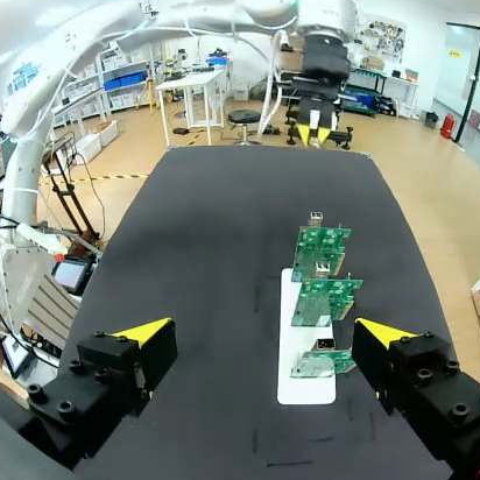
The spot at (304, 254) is 0.095 m above the table.
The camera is 0.354 m above the table.
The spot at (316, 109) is 0.234 m above the table.
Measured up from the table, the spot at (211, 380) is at 0.000 m.
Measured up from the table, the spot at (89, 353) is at 0.280 m.
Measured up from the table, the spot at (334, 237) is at 0.132 m.
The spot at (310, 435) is 0.000 m above the table.
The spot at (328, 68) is 0.313 m above the table.
